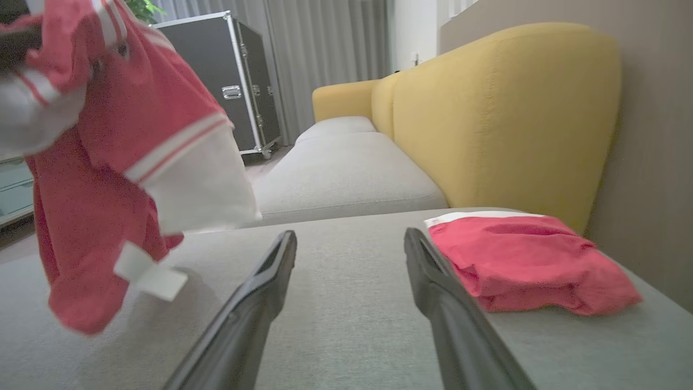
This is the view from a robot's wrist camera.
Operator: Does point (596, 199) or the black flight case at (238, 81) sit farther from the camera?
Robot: the black flight case at (238, 81)
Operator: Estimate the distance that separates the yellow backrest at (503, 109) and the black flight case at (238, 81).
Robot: approx. 248.6 centimeters
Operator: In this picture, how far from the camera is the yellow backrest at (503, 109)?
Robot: approx. 52.4 centimeters
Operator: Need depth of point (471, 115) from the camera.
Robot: approx. 57.0 centimeters
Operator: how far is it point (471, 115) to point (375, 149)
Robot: approx. 51.5 centimeters
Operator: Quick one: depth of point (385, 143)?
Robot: approx. 121.0 centimeters
